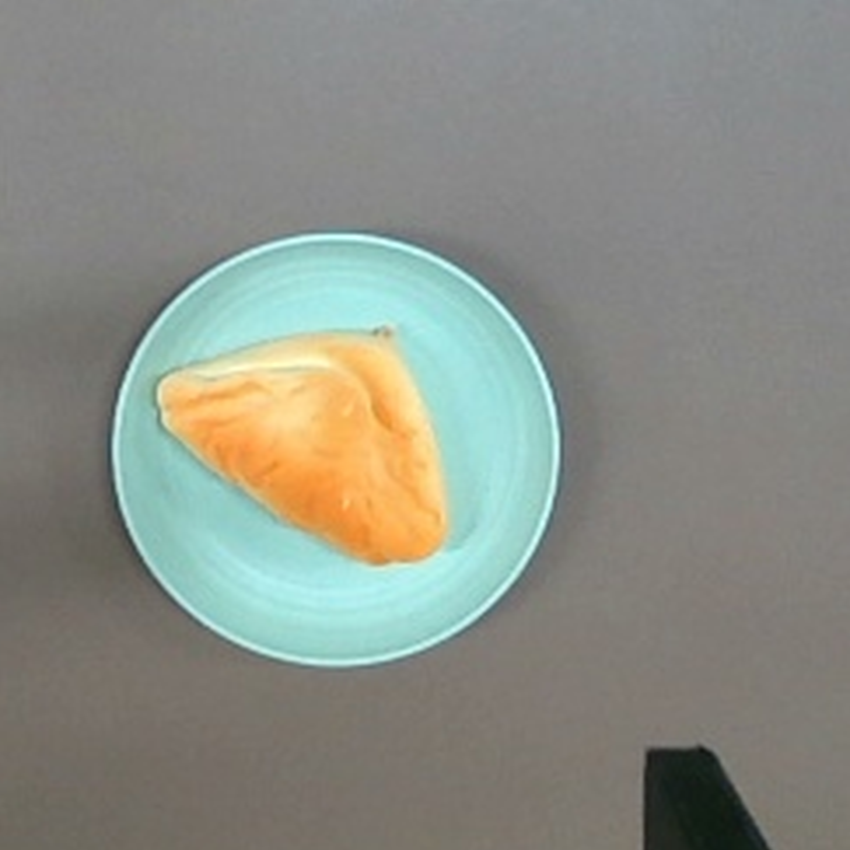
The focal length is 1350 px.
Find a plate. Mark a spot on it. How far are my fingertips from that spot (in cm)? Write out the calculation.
Where the fingertips would meet: at (260, 742), depth ≈ 15.5 cm
Plate: at (264, 582), depth ≈ 62.1 cm
Forward = object depth - fingertip depth = 62.1 - 15.5 = 46.6 cm
Right of the fingertips ≈ -2.7 cm
Down from the fingertips ≈ 8.6 cm
Total distance = sqrt(forward^2 + right^2 + down^2) = sqrt(46.6^2 + (-2.7)^2 + 8.6^2) = 47.5 cm
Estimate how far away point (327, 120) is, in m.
0.60
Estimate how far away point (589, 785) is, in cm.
65.0
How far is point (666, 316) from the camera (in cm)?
61.8
